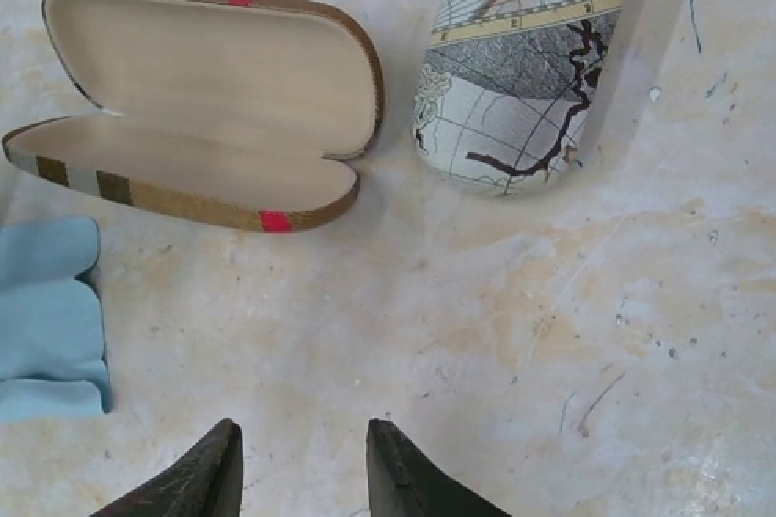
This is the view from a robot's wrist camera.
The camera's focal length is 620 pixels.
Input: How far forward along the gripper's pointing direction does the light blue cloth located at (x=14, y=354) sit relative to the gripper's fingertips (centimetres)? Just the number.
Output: 12.1
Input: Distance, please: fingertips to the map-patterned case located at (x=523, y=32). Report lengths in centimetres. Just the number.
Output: 15.2
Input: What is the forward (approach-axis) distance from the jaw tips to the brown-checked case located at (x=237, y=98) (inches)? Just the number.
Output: 7.2
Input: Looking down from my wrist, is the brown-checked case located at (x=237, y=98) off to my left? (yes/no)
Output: Yes
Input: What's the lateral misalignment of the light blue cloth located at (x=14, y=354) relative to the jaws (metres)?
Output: left: 0.155
